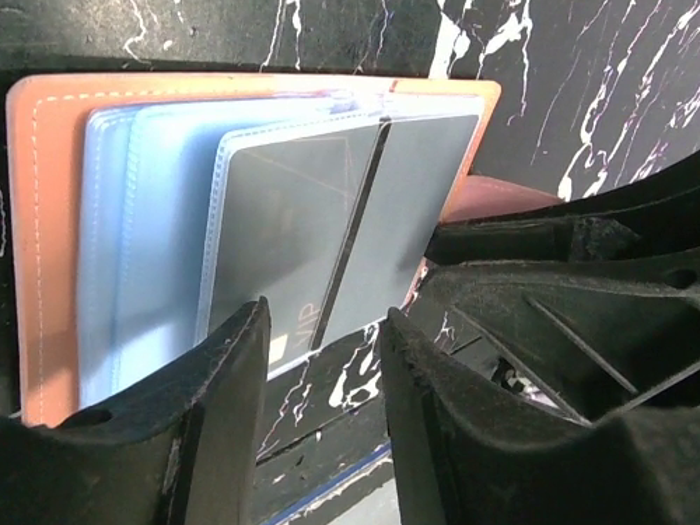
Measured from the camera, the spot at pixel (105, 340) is 13 cm away.
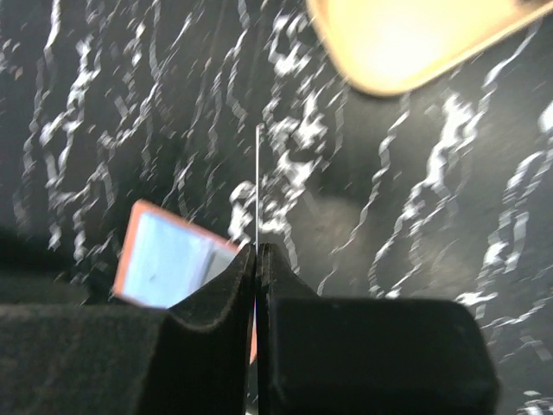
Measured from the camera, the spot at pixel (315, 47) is 25 cm away.
